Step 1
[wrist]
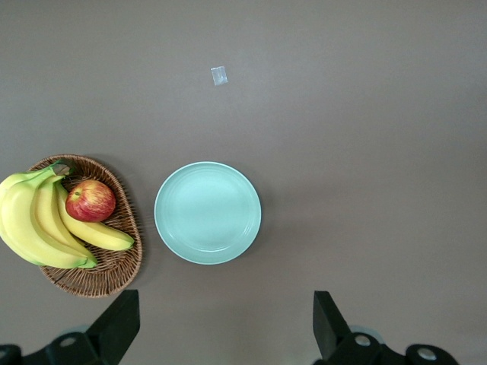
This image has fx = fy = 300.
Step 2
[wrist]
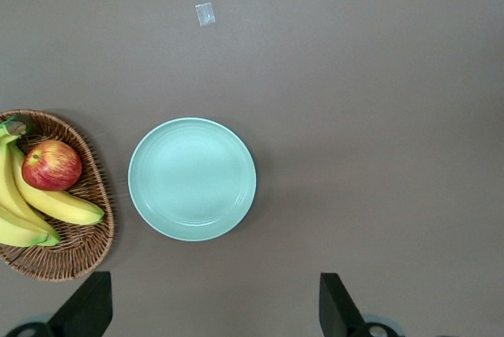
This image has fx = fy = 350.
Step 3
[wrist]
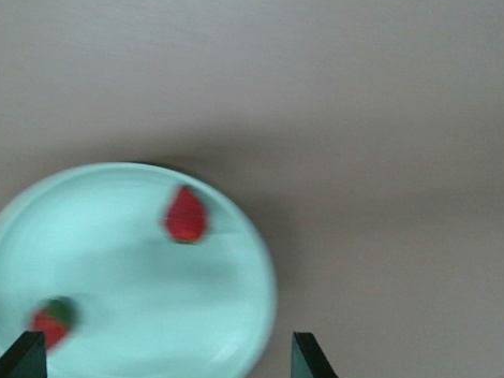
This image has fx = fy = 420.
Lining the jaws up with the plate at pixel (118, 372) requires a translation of 5 cm to the left and 9 cm down.
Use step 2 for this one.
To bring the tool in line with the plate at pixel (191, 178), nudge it left.
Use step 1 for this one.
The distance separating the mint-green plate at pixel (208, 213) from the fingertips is 41 cm.
